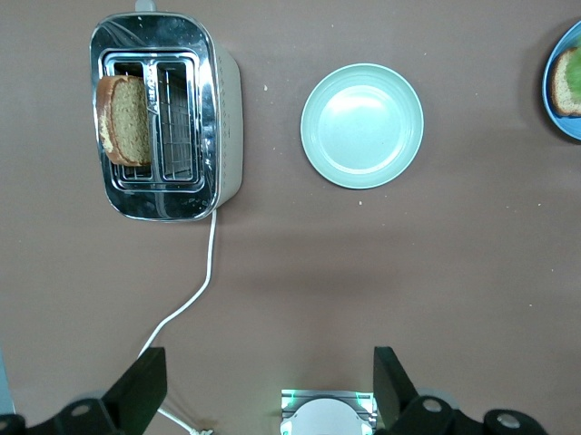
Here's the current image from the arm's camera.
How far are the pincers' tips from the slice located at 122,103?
35.9 centimetres
